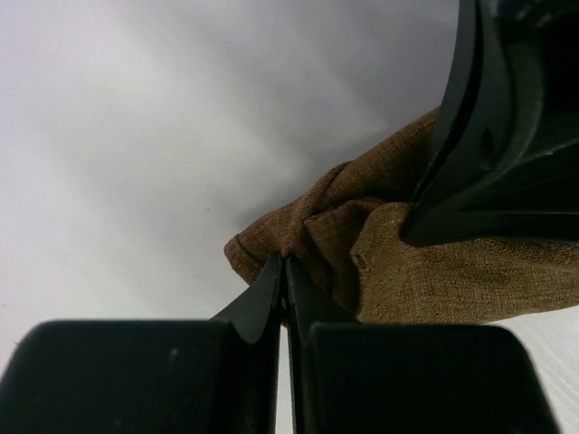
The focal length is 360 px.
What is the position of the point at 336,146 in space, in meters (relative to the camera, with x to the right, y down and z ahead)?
(0.020, -0.032, 0.159)

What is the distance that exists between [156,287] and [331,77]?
5.54 inches

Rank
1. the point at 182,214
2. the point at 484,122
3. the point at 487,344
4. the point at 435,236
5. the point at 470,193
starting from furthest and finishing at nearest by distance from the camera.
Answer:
the point at 182,214
the point at 435,236
the point at 470,193
the point at 484,122
the point at 487,344

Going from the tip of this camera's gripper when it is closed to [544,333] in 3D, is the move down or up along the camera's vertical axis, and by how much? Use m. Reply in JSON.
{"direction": "down", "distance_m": 0.034}

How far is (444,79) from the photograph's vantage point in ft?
0.473

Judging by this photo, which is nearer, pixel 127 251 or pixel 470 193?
pixel 470 193

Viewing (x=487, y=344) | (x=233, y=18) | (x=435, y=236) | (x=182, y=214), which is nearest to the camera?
(x=487, y=344)

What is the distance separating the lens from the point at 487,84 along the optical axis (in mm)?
66

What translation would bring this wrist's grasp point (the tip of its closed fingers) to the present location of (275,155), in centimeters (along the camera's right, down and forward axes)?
(-0.4, -4.8, 1.6)

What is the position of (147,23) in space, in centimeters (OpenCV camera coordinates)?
(-6.6, -9.0, 16.2)

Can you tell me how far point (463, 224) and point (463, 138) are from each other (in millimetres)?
44

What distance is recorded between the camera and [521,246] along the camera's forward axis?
13.7 centimetres

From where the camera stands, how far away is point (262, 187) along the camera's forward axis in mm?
170

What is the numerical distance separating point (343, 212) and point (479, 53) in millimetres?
79

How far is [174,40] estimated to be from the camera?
0.161m

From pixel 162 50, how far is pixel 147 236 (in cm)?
9.2

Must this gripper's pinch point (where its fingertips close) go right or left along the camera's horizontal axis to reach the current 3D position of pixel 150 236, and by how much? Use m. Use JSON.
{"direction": "left", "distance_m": 0.071}

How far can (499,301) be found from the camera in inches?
5.66

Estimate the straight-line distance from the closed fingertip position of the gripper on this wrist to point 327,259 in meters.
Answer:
0.020

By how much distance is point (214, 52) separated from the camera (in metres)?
0.159

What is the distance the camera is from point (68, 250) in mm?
200

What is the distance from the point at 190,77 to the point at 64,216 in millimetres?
106

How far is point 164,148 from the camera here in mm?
175

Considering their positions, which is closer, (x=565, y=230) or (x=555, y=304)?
(x=565, y=230)

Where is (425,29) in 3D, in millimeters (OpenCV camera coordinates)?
(54, -76, 141)

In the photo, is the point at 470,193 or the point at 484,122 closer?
the point at 484,122

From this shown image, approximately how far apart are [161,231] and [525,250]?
16.6 cm
